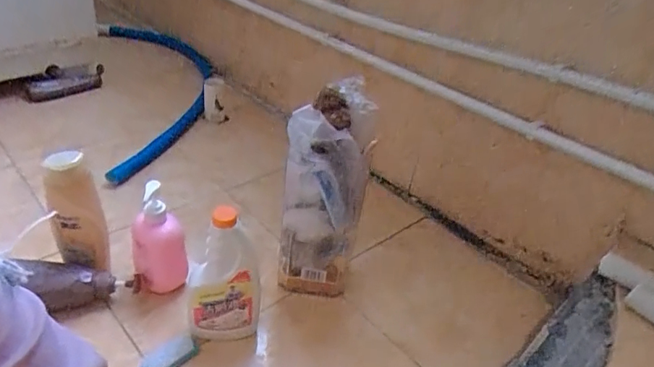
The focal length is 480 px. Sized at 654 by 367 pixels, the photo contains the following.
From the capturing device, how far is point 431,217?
974 mm

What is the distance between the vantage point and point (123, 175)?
99.3cm

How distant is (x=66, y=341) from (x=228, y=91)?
884 millimetres

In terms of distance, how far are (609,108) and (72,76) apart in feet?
3.909

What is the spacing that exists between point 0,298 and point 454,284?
27.13 inches

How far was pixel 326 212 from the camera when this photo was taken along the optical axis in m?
0.704

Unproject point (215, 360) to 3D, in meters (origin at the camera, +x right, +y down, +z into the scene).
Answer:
(-0.153, 0.244, 0.667)

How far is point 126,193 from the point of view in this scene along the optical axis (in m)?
0.918

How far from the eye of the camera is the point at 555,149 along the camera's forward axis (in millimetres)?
795

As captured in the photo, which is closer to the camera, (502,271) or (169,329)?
(169,329)

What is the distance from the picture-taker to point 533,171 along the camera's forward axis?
2.795 ft

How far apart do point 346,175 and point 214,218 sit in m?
0.185

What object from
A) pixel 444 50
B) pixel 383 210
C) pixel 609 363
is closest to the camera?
pixel 609 363

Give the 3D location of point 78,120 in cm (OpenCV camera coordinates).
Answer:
(-62.0, -15.8, 120.9)

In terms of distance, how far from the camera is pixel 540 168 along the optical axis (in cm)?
83.9

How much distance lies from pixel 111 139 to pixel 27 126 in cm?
19.0

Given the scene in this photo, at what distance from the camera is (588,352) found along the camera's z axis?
555mm

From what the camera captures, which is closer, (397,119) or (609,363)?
(609,363)

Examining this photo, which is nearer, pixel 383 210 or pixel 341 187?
pixel 341 187

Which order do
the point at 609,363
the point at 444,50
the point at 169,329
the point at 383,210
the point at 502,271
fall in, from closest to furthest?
the point at 609,363 < the point at 169,329 < the point at 444,50 < the point at 502,271 < the point at 383,210

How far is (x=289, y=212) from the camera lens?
703 millimetres

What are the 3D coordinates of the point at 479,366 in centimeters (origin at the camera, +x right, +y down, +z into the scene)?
(22.0, 26.5, 70.0)

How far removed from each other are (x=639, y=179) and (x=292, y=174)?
19.84 inches
